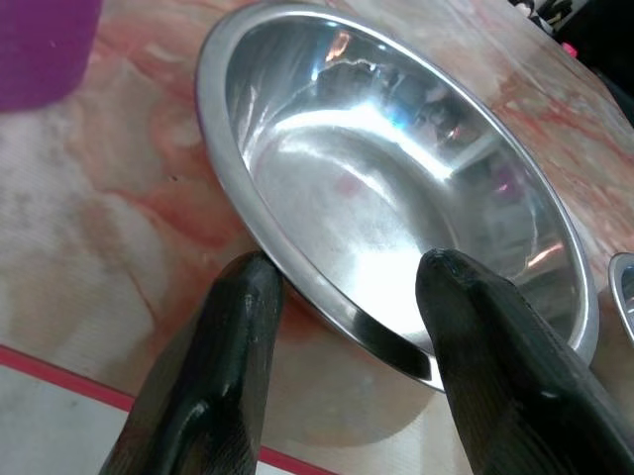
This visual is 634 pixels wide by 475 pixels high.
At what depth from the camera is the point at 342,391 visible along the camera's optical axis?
13.0cm

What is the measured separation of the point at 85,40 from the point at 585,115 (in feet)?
2.085

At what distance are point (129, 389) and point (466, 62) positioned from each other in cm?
41.4

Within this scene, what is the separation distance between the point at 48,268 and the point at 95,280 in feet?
0.038

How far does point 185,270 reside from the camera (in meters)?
0.124

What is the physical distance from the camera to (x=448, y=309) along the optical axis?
0.279ft

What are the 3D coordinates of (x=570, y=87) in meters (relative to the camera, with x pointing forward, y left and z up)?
(0.620, -0.389, 0.238)

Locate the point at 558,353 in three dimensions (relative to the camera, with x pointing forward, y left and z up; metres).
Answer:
(0.062, -0.037, -0.018)

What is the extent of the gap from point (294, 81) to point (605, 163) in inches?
17.39

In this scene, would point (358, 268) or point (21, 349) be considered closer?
point (21, 349)

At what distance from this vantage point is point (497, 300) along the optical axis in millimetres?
71

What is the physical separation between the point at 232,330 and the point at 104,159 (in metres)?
0.096

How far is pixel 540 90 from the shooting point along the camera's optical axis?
50.0 cm

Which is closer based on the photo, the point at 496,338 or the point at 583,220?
the point at 496,338

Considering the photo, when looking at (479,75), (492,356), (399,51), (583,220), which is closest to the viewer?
(492,356)

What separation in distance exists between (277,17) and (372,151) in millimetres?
76

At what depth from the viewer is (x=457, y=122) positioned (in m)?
0.203

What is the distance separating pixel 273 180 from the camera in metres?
0.159

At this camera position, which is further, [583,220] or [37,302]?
[583,220]

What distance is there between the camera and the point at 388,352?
0.325ft

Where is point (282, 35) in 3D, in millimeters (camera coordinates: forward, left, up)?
(152, 15, 78)

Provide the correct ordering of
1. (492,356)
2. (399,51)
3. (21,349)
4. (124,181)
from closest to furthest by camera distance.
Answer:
(492,356) < (21,349) < (124,181) < (399,51)

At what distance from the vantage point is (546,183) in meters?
0.190
